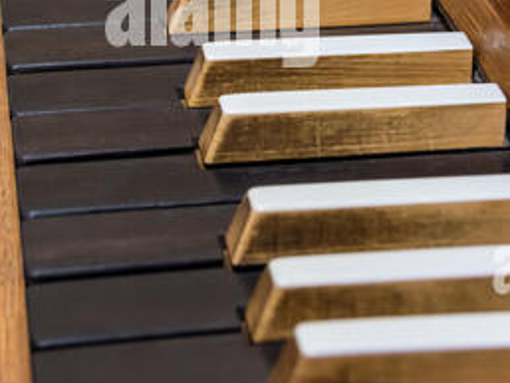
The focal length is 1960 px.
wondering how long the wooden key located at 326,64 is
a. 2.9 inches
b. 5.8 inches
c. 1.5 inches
a
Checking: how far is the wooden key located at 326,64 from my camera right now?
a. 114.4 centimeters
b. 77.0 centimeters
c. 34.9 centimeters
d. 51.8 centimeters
d
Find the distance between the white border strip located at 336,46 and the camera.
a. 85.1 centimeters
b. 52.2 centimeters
b
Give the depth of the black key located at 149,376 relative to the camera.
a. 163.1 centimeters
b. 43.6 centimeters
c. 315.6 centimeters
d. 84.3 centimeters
b
